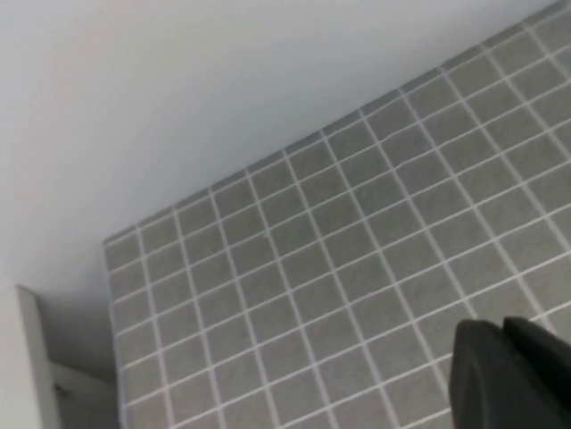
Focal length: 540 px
camera to point x=339, y=393 distance pls
A) 34.2 cm
B) 50.1 cm
-> B)
Is point x=38, y=290 nearer the camera than point x=45, y=167 is?
A) No
B) Yes
-> A)
For this image, is point x=371, y=214 less than 35 cm away from the camera?
A) Yes
B) No
-> B)
Point x=21, y=291 is how far from the camera?
A) 43.5 cm
B) 69.1 cm
-> B)
Check whether the distance from the camera to point x=417, y=370 is below 100 cm.
A) No
B) Yes
-> B)
What's the spatial distance between point x=38, y=290 and point x=371, y=214?
A) 30.6 cm
B) 45.1 cm
-> B)
How much distance separates the camera from point x=536, y=62?
A) 133.4 cm
B) 13.8 cm
C) 62.7 cm
D) 29.5 cm
-> C)
If I drew a straight line from point x=339, y=393 to point x=45, y=167, how long would it be?
A) 19.4 cm
B) 37.7 cm
-> B)
